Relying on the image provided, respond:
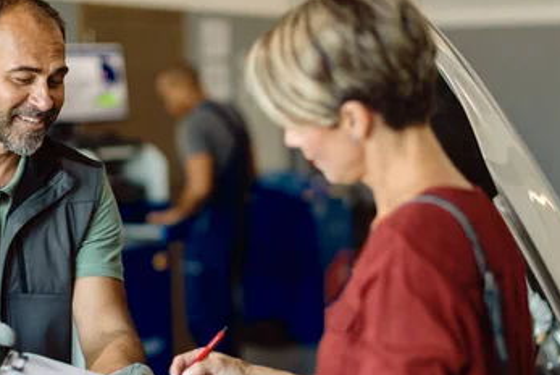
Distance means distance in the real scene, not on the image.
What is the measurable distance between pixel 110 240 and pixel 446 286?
101cm

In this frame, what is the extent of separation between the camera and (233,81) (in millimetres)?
7625

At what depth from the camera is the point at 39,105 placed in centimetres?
192

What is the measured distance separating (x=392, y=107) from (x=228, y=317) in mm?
4613

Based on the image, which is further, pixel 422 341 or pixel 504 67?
pixel 504 67

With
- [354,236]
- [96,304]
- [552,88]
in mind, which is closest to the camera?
[96,304]

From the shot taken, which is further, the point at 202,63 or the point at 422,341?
the point at 202,63

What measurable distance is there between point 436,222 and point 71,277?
0.99m

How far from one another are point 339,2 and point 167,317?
14.4 feet

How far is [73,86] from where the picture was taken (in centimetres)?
573

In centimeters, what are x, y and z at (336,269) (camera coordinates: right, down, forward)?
(38, 55, 711)

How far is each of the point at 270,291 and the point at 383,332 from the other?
19.7 feet

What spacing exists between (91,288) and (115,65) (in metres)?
4.10

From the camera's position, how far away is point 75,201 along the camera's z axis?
2047 mm

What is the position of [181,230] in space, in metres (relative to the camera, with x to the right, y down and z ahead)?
(-0.54, 0.24, 5.85)

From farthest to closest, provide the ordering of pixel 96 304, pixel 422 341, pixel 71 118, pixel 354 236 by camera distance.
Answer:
pixel 354 236, pixel 71 118, pixel 96 304, pixel 422 341

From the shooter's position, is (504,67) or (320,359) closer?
(320,359)

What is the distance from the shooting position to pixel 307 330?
7.11m

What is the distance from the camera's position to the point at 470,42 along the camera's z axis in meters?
8.89

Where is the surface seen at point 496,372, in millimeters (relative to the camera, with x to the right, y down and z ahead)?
(269, 230, 1314)

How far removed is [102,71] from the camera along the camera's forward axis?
5.94 meters

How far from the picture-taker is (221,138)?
582cm

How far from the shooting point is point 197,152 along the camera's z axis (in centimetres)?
580
